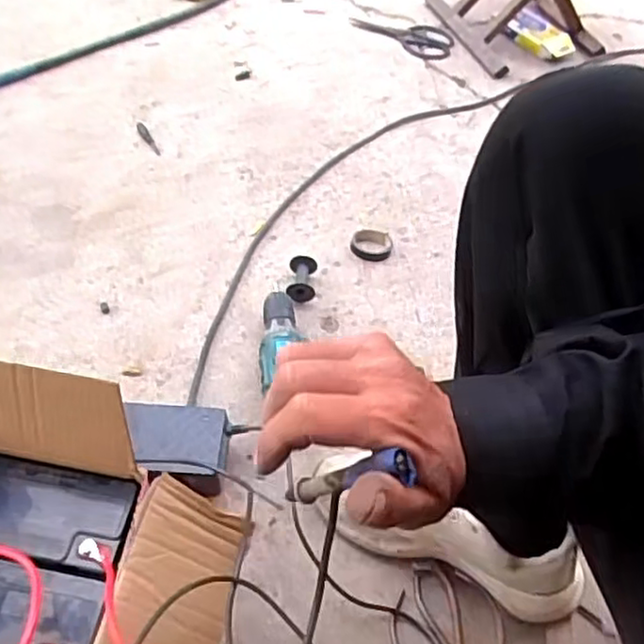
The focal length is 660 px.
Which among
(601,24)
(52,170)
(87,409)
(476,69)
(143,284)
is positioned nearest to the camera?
(87,409)

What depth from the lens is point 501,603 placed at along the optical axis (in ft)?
2.164

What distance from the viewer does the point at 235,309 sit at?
86.7cm

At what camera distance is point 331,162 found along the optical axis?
41.95 inches

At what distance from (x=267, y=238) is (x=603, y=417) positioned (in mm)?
666

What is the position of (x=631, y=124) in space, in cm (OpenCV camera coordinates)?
(19.8, -12.7, 42.4)

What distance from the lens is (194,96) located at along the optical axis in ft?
3.781

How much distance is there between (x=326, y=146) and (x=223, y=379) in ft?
1.568

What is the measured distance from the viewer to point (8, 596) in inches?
19.04

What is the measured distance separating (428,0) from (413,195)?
0.576 meters

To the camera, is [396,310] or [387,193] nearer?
[396,310]

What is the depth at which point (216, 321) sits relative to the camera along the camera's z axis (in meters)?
0.854

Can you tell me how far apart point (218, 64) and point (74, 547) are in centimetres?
97.2

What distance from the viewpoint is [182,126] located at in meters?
1.102

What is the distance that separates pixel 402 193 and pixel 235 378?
1.397 ft

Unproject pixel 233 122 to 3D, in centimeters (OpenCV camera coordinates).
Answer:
(-14.9, -33.6, 109.6)

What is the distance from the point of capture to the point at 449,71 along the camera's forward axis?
1245mm

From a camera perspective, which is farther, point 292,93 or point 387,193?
point 292,93

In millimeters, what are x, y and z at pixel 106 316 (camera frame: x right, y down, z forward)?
(-275, -7, 842)

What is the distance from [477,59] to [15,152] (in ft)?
2.804

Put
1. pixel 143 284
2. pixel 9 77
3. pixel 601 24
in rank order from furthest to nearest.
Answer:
pixel 601 24 → pixel 9 77 → pixel 143 284

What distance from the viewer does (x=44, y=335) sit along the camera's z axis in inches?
32.18

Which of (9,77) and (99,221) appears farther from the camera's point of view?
(9,77)
